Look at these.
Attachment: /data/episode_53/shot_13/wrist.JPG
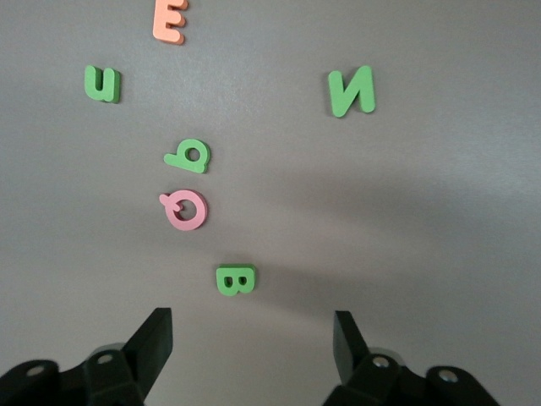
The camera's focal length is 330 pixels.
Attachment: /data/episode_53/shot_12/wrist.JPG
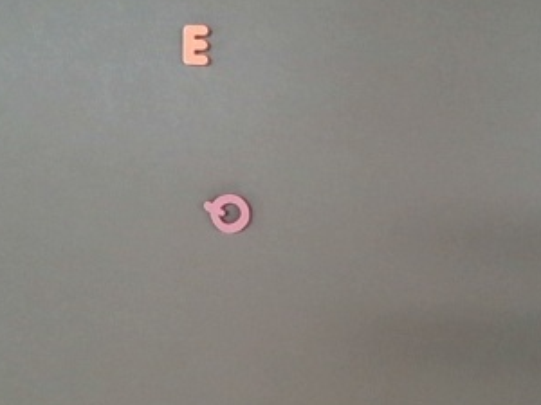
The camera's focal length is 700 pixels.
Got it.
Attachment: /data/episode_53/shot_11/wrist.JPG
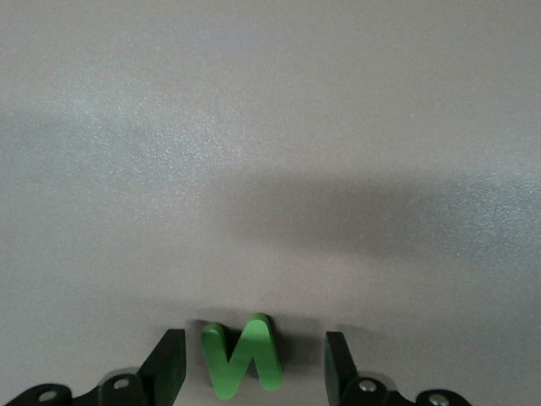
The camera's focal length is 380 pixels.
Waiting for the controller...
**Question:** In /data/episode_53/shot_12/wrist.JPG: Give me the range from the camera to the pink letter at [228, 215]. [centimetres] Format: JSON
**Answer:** {"estimate_cm": 59.3}

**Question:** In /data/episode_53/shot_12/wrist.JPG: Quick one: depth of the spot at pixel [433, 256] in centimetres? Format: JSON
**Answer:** {"estimate_cm": 58.2}

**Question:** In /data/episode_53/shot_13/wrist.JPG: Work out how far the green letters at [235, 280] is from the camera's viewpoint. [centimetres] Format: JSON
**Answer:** {"estimate_cm": 26.7}

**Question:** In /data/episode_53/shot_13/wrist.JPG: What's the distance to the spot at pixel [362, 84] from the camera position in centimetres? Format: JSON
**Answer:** {"estimate_cm": 22.9}

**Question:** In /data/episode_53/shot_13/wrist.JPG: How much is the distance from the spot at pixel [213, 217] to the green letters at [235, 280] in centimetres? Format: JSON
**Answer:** {"estimate_cm": 5.5}

